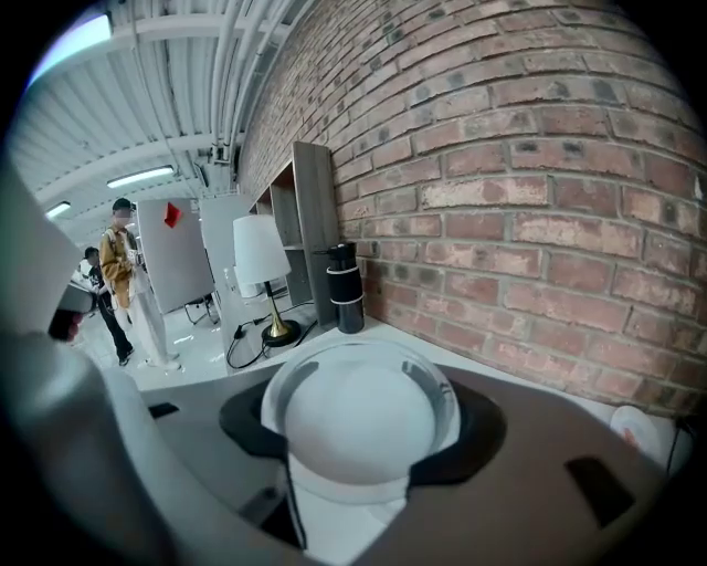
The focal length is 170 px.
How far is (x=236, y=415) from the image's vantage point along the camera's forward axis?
4.8 cm

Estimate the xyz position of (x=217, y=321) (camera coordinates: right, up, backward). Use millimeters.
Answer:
(-2198, -628, -2143)

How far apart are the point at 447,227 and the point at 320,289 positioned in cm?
40.9

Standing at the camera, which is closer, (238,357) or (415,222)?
(415,222)

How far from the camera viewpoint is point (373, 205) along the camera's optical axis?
419 millimetres

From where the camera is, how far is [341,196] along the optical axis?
50.5 cm

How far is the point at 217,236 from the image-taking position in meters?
1.168

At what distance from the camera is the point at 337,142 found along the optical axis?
0.444m

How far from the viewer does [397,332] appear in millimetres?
460

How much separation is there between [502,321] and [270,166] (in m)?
1.452

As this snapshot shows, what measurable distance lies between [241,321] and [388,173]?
30.20 inches

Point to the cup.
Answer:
(359,426)

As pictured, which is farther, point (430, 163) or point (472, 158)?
point (430, 163)

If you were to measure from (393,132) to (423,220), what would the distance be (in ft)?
0.731

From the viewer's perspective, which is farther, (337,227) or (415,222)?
(337,227)

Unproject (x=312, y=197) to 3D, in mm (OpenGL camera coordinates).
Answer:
(-137, 256, -470)

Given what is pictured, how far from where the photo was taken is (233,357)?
41.3 centimetres

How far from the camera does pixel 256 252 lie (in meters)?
0.388
